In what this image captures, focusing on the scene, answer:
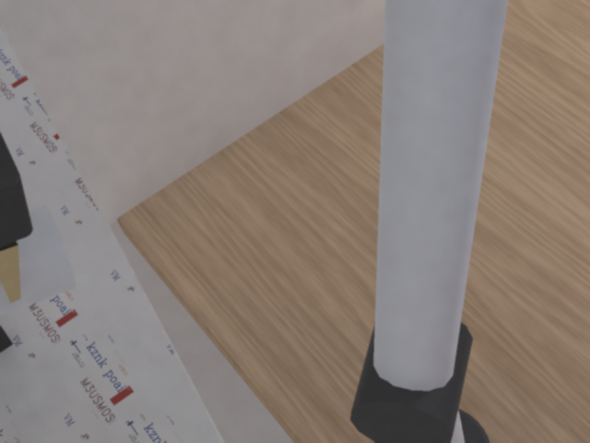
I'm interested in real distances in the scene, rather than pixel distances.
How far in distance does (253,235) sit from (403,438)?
0.389 m

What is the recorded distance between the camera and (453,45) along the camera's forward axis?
557 millimetres

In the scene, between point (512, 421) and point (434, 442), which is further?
point (512, 421)

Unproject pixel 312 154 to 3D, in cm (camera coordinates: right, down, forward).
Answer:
(1.9, -7.3, 127.0)

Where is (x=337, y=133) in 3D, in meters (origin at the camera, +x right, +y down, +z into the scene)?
(0.047, -0.097, 1.282)

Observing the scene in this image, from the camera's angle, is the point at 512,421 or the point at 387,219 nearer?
the point at 387,219

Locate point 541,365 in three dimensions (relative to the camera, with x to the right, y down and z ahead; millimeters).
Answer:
(223, 130, 1056)

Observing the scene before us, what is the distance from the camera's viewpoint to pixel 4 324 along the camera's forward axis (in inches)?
84.71

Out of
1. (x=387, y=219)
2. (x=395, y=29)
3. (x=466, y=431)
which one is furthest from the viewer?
(x=466, y=431)

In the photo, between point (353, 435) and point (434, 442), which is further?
point (353, 435)

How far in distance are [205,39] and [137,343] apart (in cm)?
97.9

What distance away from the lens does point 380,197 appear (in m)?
0.696

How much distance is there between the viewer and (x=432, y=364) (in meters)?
0.812

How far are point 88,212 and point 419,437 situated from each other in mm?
1505

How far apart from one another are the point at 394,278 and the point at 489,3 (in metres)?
0.239

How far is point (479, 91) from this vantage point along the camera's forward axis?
1.943ft

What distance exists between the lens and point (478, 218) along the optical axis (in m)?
1.172

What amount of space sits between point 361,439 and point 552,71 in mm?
478

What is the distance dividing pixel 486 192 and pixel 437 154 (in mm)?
579

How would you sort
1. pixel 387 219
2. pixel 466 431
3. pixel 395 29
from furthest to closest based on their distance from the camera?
pixel 466 431, pixel 387 219, pixel 395 29

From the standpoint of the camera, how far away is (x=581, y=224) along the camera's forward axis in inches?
44.98

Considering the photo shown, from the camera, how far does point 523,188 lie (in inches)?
46.60

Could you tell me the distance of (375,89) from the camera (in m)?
1.310
